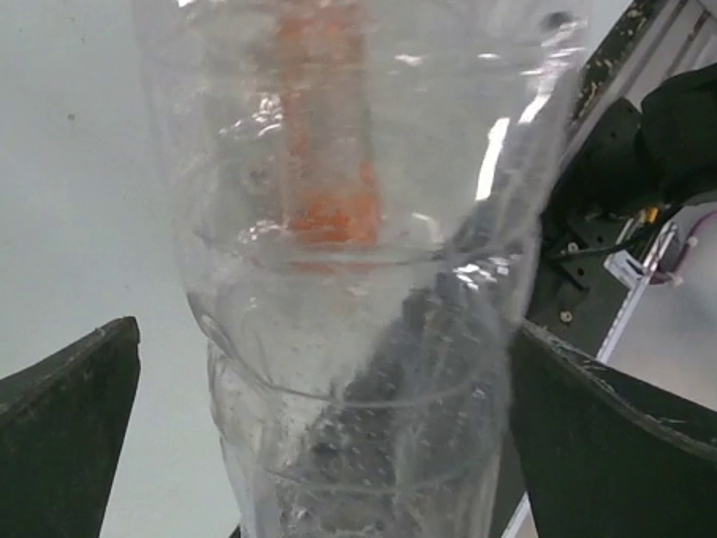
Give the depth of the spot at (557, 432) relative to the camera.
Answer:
Approximately 11.2 centimeters
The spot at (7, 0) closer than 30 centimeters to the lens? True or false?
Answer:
False
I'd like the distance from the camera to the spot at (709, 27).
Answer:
Approximately 69.3 centimeters
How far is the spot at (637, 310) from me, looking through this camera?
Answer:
Approximately 54.1 centimeters
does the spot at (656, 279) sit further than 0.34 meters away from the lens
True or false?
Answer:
True
